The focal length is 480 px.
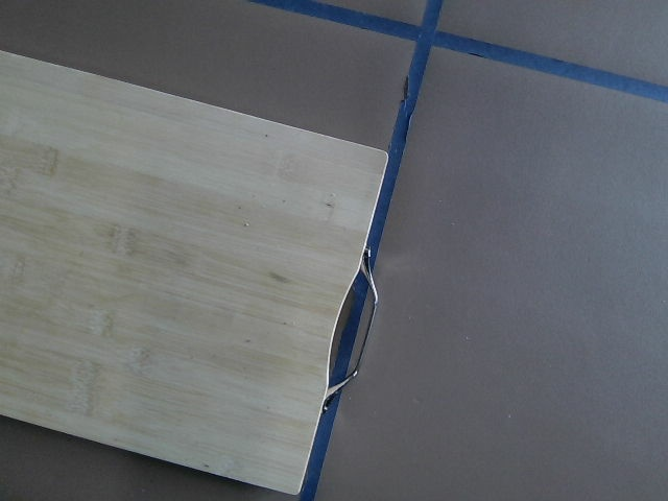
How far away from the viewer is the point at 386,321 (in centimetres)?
33.8

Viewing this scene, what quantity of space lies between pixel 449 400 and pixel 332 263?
127 millimetres

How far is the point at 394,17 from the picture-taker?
0.331 meters

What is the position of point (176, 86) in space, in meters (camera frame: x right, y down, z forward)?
(-0.110, -0.113, 0.335)

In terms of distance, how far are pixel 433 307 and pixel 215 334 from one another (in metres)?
0.152

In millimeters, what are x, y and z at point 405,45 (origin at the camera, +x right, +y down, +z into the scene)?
(48, -140, 332)

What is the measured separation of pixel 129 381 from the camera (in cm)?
33.2

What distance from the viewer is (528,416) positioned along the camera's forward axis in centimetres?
33.9

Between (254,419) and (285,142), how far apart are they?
0.190 meters

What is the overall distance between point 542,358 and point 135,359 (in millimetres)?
282

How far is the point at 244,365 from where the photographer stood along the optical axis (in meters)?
0.329

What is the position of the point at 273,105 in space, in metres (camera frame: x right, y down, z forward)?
(-0.042, -0.099, 0.334)

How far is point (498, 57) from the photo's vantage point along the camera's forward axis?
33.1 cm

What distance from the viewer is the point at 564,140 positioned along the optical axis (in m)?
0.332

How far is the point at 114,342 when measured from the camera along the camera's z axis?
0.331 metres

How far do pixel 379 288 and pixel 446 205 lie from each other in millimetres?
74

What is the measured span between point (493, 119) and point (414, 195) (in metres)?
0.075

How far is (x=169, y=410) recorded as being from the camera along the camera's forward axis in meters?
0.332
